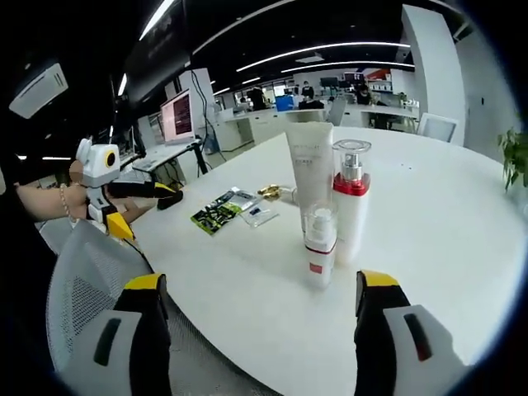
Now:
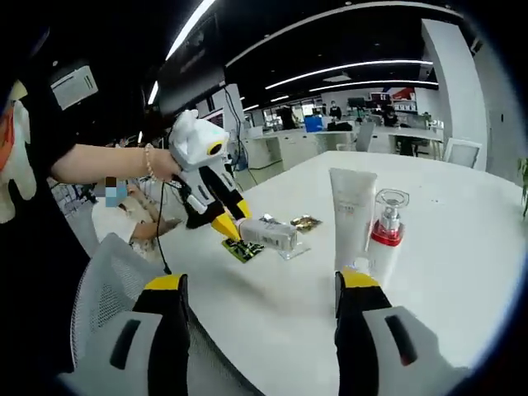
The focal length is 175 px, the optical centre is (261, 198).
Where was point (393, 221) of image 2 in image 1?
[355, 169]
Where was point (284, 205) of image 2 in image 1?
[251, 178]
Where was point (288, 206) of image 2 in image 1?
[255, 178]
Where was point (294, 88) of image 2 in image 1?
[265, 70]
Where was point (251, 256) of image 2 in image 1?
[218, 228]
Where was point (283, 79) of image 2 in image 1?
[254, 61]
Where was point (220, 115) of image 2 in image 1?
[187, 97]
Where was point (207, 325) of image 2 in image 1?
[180, 300]
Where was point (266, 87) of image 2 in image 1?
[237, 70]
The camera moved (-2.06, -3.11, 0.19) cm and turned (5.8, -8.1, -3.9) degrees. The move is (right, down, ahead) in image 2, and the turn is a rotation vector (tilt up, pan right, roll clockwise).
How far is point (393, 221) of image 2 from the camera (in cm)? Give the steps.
Same point in image 1: (355, 169)
Lens distortion: too large to triangulate
Depth by eye ~ 14.2 cm
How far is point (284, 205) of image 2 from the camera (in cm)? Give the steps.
Same point in image 1: (251, 178)
Lens distortion: small
Without the rotation = (251, 178) rotated by (-5.8, 8.1, 3.9) degrees = (277, 196)
Disparity in y = 196 - 205 = -9 px, too small to triangulate
Depth by eye ~ 55.7 cm
